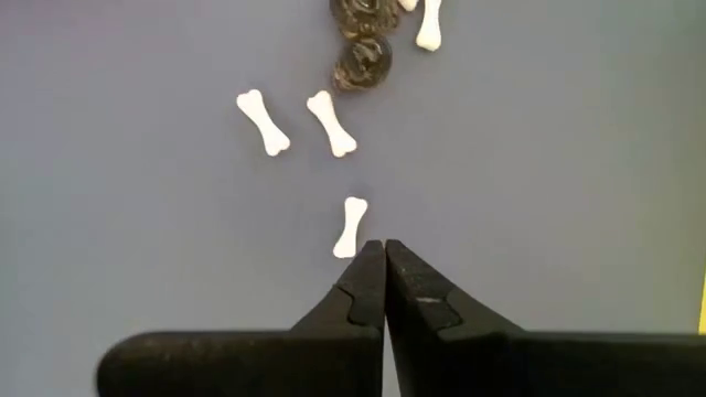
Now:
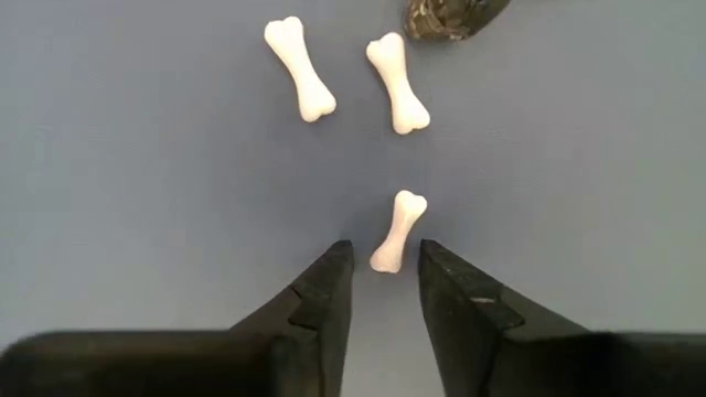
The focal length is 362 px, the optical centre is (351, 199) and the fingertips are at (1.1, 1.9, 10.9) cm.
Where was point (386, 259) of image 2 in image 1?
[344, 248]
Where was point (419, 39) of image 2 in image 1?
[340, 92]
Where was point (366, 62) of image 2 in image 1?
[308, 111]
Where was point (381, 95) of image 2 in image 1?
[321, 132]
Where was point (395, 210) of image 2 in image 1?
[346, 211]
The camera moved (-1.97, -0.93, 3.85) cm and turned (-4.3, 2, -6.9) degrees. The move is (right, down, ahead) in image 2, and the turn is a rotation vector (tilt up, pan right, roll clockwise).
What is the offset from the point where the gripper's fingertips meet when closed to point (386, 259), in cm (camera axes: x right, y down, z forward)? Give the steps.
Match in image 1: (344, 248)
Lens distortion: small
Without the rotation = (344, 248) rotated by (4.3, -2, 6.9) degrees = (327, 219)
Shift in x = 327 − 386 = -59 px
Pixels from centre = 327 − 351 = -24 px
Depth = (focal length × move right − pixels from centre × move ahead) / shift = (362 × (-1.97) − (-24) × 3.85) / (-59) = (-713.14 − (-92.4)) / (-59) = -620.74 / (-59) = 10.5 cm
Right of the camera = (x − centre x) × depth / focal length = (386 − 351) × 10.5 / 362 = 1.0 cm
Down from the camera = (y − centre y) × depth / focal length = (259 − 199) × 10.5 / 362 = 1.7 cm
Offset = (right, down, depth) − fingertips = (1.0, 1.7, 10.5) − (1.1, 1.9, 10.9) = (-0.1, -0.2, -0.4) cm
Between the fingers? yes
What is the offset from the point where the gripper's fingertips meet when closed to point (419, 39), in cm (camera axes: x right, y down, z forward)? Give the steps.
Match in image 1: (340, 92)
Lens distortion: small
Without the rotation = (340, 92) rotated by (4.3, -2, 6.9) degrees = (342, 60)
Shift in x = 342 − 419 = -77 px
Pixels from centre = 342 − 351 = -9 px
Depth = (focal length × move right − pixels from centre × move ahead) / shift = (362 × (-1.97) − (-9) × 3.85) / (-77) = (-713.14 − (-34.65)) / (-77) = -678.49 / (-77) = 8.8 cm
Right of the camera = (x − centre x) × depth / focal length = (419 − 351) × 8.8 / 362 = 1.7 cm
Down from the camera = (y − centre y) × depth / focal length = (39 − 199) × 8.8 / 362 = -3.9 cm
Offset = (right, down, depth) − fingertips = (1.7, -3.9, 8.8) − (1.1, 1.9, 10.9) = (0.6, -5.8, -2.1) cm
Between the fingers? no
